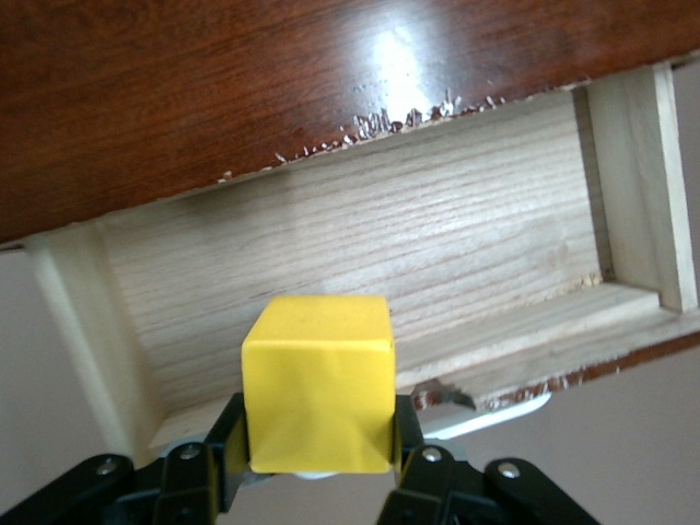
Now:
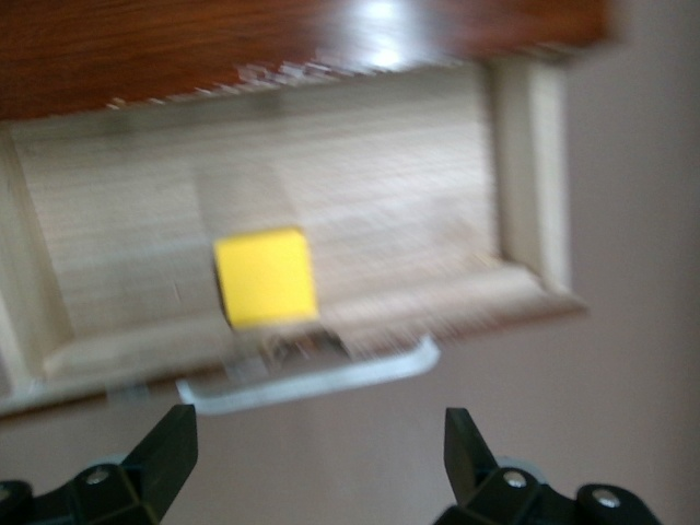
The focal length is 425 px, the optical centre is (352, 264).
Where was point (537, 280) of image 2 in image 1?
[660, 301]
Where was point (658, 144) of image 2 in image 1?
out of view
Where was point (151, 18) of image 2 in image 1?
[254, 80]
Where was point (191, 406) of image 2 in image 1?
on the gripper
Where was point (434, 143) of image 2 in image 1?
[524, 165]
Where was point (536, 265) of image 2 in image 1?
[654, 284]
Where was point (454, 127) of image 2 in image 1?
[543, 145]
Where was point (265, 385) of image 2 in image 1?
hidden
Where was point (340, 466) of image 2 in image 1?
hidden
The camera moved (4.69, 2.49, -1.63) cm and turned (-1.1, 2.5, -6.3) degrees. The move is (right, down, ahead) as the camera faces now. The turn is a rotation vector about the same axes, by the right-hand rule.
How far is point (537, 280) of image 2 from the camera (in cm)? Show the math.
Match in image 1: (660, 301)
Lens distortion: small
With the camera's turn undone = (660, 301) rotated by (1.1, -2.5, 6.3) degrees = (627, 323)
Shift in x = 627 - 537 = 90 px
Pixels from centre = 627 - 352 = 275 px
Depth = (focal length * move right - pixels from centre * move ahead) / shift = (425 * 4.69 - 275 * (-1.63)) / 90 = (1993.25 - (-448.25)) / 90 = 2441.5 / 90 = 27.1 cm
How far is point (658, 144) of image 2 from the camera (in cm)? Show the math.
Match in image 1: out of view, so can't triangulate
Estimated depth: about 43.0 cm
